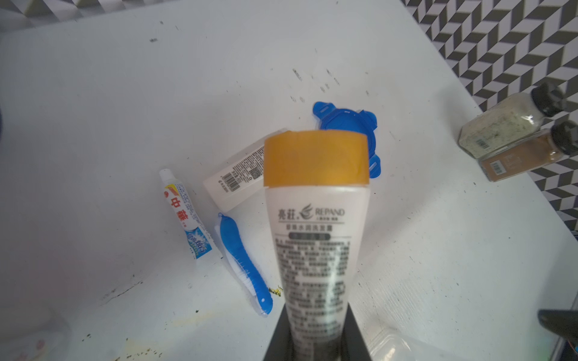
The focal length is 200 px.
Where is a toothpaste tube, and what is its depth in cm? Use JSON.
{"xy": [199, 238], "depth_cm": 20.7}
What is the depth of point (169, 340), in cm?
18.4
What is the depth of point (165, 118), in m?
0.233
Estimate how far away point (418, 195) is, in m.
0.302
